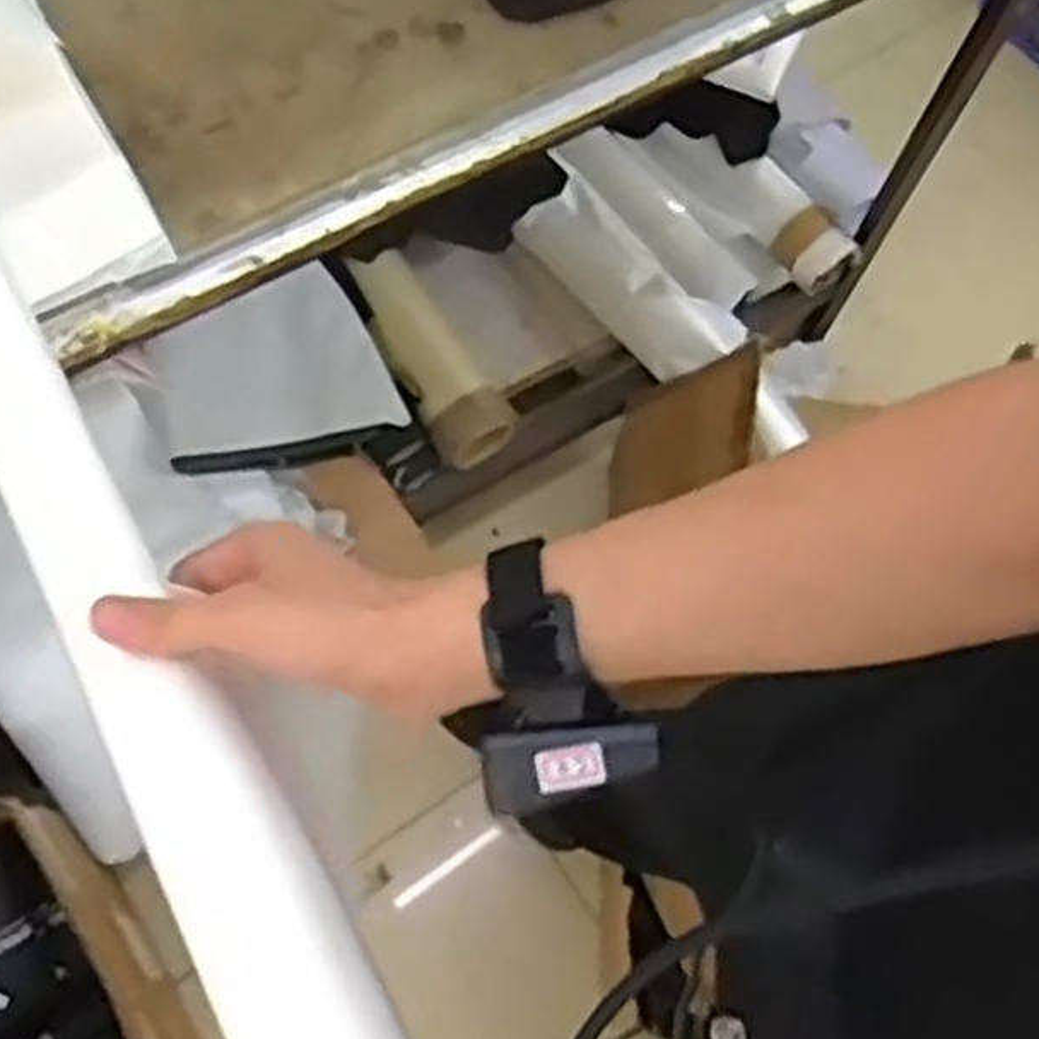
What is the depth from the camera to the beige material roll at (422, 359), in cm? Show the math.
Edge pixels: (376, 255), (491, 456)
Real span across the view ~ 28.1 cm
Span in pixels = sqrt((491 - 376)**2 + (456 - 255)**2) = 232 px
Focal length ~ 1210 px
Depth = focal length * real span / span in pixels = 1210 * 28.1 / 232 = 146.6 cm
